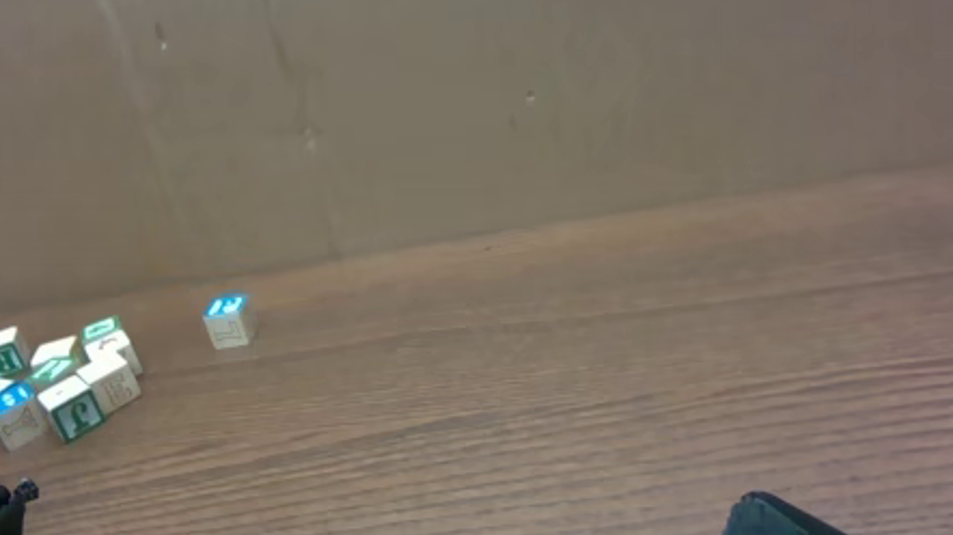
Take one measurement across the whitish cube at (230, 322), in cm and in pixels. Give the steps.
True size ≈ 4.0 cm
Edges: (221, 296), (238, 345)
Size in pixels = √((238 − 221)² + (345 − 296)²) = 52 px
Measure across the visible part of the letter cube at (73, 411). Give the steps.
True size ≈ 3.7 cm
Edges: (58, 385), (85, 432)
Size in pixels = √((85 − 58)² + (432 − 385)²) = 54 px
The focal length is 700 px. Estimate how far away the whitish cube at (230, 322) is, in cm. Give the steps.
Depth = focal length × true size ÷ size in pixels = 700 × 4.0 ÷ 52 = 53.8 cm
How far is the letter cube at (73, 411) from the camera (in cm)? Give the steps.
Depth = focal length × true size ÷ size in pixels = 700 × 3.7 ÷ 54 = 48.0 cm
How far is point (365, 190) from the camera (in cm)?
62.8
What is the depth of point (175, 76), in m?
0.605
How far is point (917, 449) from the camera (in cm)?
31.3
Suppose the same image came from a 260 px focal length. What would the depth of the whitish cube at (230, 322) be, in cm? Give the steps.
Depth = focal length × true size ÷ size in pixels = 260 × 4.0 ÷ 52 = 20.0 cm
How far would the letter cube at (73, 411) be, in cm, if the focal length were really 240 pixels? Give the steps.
Depth = focal length × true size ÷ size in pixels = 240 × 3.7 ÷ 54 = 16.4 cm
